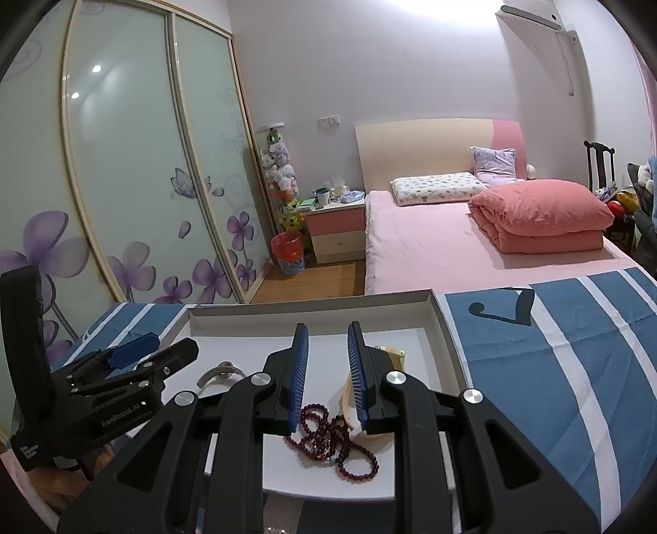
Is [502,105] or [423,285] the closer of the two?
[423,285]

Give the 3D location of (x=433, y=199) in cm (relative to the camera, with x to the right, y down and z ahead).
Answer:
(67.7, -43.7, 150.3)

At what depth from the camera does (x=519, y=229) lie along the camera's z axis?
78.1cm

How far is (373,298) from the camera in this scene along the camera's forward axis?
0.905 feet

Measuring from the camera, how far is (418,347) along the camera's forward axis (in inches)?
9.27

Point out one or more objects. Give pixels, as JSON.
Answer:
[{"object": "yellow watch", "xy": [400, 361]}]

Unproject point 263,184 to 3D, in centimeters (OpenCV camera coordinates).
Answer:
(-56.6, -72.0, 208.7)

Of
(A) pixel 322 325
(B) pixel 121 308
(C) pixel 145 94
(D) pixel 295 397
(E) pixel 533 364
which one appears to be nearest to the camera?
(D) pixel 295 397

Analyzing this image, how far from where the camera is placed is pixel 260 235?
6.755 feet

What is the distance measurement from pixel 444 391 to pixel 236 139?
2.083m

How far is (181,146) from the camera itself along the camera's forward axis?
3.844 feet

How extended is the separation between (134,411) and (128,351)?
106 mm

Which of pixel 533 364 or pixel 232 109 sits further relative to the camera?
pixel 232 109

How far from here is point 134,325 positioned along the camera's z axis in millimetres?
370

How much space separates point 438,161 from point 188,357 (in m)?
2.069

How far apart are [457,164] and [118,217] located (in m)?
2.219

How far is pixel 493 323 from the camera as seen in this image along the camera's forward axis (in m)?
0.234

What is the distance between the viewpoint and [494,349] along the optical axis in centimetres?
20.4
